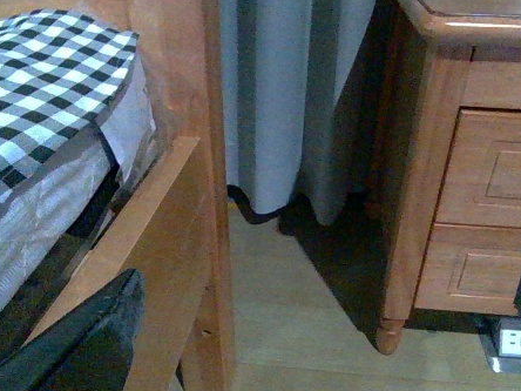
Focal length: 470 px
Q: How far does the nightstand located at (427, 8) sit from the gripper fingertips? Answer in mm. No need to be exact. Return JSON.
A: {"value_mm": 400}
